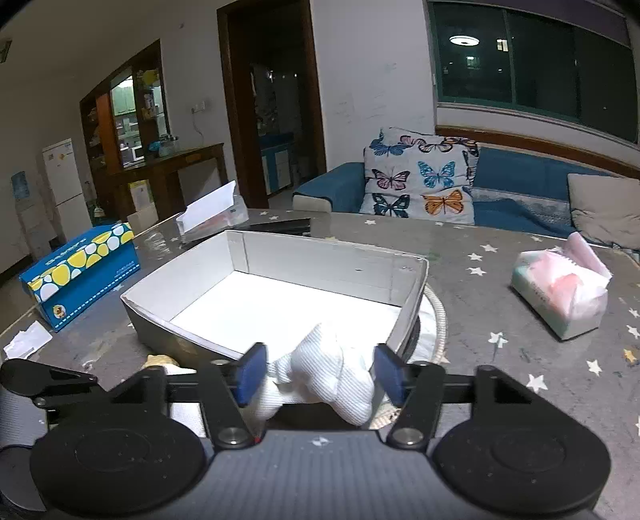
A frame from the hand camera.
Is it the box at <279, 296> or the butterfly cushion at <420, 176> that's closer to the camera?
box
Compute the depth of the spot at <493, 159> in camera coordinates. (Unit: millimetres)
1459
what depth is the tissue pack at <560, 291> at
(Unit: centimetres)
25
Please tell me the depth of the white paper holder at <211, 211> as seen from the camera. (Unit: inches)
20
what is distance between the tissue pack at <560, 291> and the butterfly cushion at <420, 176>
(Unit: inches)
54
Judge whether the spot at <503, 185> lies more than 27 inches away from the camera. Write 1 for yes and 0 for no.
1
